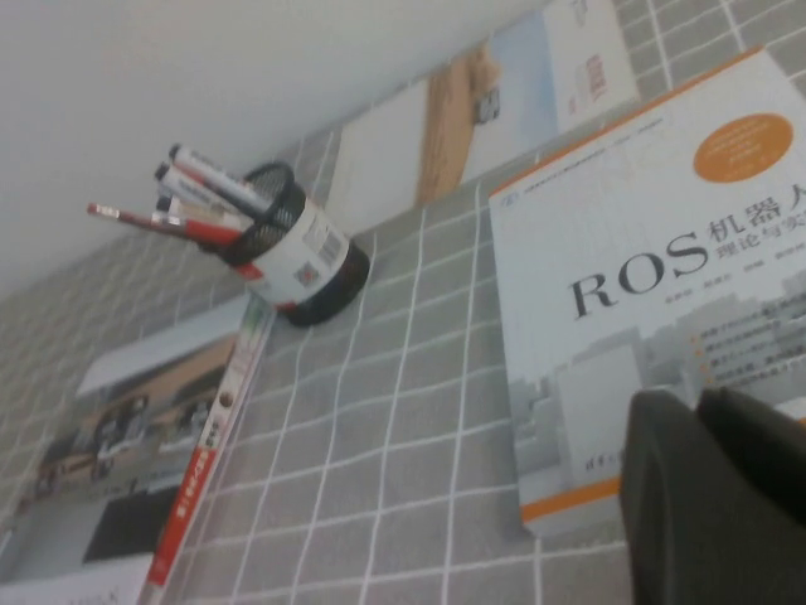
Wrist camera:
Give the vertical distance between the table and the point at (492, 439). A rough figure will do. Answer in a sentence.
The point at (492, 439) is 0.00 m above the table.
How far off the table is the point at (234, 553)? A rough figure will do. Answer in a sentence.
Measured up from the table, the point at (234, 553) is at 0.00 m.
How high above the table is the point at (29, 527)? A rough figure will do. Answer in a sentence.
Relative to the table, the height of the point at (29, 527) is 0.02 m.
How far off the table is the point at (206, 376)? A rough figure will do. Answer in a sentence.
The point at (206, 376) is 0.02 m above the table.
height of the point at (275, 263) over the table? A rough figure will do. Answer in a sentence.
Measured up from the table, the point at (275, 263) is at 0.06 m.
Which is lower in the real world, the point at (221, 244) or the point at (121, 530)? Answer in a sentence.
The one that's lower is the point at (121, 530).
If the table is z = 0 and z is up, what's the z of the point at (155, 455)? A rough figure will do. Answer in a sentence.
The point at (155, 455) is 0.02 m above the table.
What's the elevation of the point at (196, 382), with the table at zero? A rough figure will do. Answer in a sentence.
Measured up from the table, the point at (196, 382) is at 0.02 m.
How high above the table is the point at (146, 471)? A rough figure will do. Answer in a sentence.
Relative to the table, the height of the point at (146, 471) is 0.02 m.
